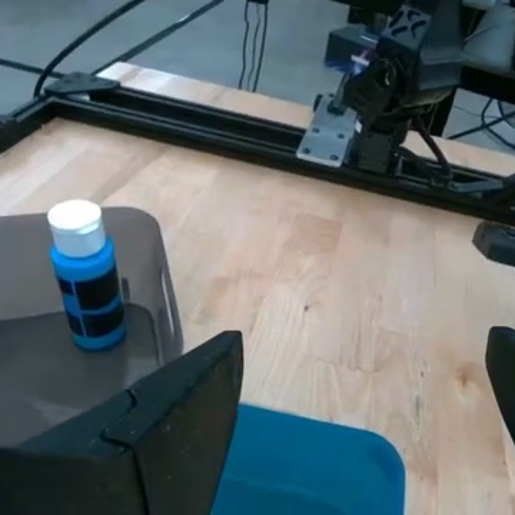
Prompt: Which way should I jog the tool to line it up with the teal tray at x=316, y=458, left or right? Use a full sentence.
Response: Aligning the TCP with the teal tray at x=316, y=458 requires a shift to the left.

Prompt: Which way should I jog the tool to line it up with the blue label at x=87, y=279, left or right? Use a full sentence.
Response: Aligning the TCP with the blue label at x=87, y=279 requires a shift to the left.

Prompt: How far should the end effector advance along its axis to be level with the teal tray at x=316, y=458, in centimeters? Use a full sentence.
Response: The teal tray at x=316, y=458 lies ahead of the gripper tips, along the gripper axis, by 10 centimeters.

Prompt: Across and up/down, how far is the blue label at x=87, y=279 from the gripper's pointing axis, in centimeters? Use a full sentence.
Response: In the gripper's own frame, pointing the fingers straight at the blue label at x=87, y=279 calls for a shift of 14 centimeters left and 4 centimeters down.

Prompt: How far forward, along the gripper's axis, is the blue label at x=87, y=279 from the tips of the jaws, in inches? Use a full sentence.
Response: The forward distance from the fingertips along the tool axis to the blue label at x=87, y=279 is 6 inches.

